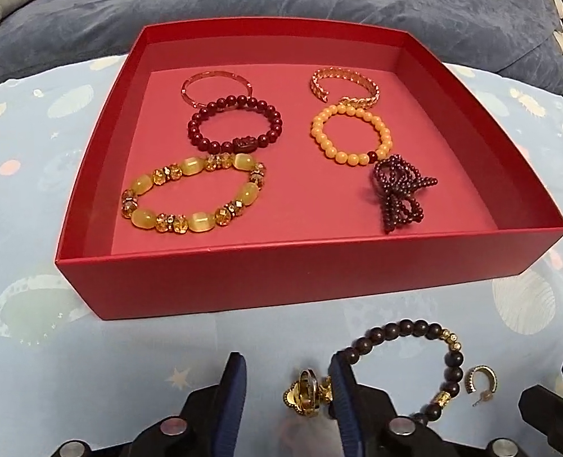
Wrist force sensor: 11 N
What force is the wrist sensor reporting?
11 N
Could you check which is nearer to the camera, the point at (75, 420) or the point at (43, 55)? Answer in a sentence.
That would be the point at (75, 420).
What is the distance between the camera and the red tray at (286, 280)? Tell me briefly.
Roughly 5.3 inches from the viewpoint.
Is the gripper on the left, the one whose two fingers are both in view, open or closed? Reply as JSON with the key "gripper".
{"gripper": "open"}
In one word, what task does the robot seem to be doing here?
Sorting
what is distance of the point at (205, 399) to the camera
Tell me briefly.
Approximately 3.4 inches.
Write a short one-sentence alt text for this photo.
A gripper reaches toward jewelry on a pale blue patterned cloth, in front of a red box holding several bracelets.
